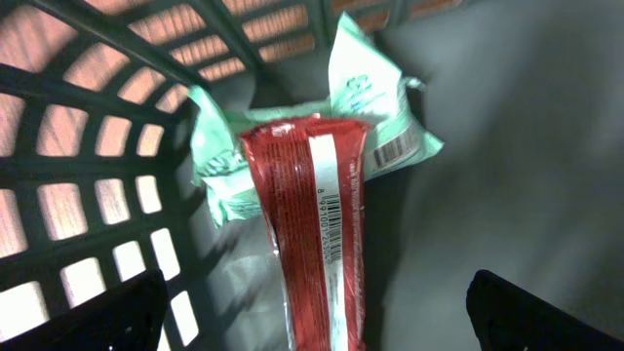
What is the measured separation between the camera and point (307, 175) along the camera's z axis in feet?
0.39

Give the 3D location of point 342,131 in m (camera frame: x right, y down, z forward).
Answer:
(0.011, -0.017, 0.120)

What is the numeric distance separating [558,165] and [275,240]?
0.515ft

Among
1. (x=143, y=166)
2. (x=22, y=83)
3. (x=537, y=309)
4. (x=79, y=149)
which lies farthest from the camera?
(x=143, y=166)

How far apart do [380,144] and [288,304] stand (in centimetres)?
8.0

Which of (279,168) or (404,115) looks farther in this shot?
(404,115)

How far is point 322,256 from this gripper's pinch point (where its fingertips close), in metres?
0.03

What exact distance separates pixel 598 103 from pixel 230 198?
7.71 inches

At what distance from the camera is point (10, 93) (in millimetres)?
95

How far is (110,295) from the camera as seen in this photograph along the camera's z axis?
7.6 cm

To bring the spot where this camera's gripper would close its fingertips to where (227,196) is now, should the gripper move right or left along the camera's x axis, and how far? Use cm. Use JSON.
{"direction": "left", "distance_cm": 3.9}

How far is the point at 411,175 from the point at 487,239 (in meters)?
0.05

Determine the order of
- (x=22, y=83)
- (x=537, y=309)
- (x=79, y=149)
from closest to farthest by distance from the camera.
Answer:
(x=537, y=309) → (x=22, y=83) → (x=79, y=149)

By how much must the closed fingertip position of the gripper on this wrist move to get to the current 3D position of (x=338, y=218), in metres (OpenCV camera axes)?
(0.011, -0.017, 0.031)

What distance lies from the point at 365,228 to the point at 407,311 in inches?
2.10

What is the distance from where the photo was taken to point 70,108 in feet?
0.37

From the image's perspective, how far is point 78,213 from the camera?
0.12 meters

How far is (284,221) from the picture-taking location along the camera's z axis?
12.0 centimetres

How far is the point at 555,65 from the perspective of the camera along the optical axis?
16.7 cm

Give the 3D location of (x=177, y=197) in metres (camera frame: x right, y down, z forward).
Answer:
(-0.076, 0.012, 0.176)

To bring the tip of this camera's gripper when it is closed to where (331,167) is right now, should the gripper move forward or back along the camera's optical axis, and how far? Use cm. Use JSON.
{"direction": "forward", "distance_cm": 2.5}

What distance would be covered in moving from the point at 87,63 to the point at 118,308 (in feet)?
0.27

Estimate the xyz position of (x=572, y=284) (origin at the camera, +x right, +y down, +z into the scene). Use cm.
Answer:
(14.1, 5.9, 17.1)

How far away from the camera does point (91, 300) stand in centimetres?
7.4

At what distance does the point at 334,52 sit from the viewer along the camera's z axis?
0.13 metres

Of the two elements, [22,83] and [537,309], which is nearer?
[537,309]

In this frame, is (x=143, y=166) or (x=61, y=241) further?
(x=143, y=166)
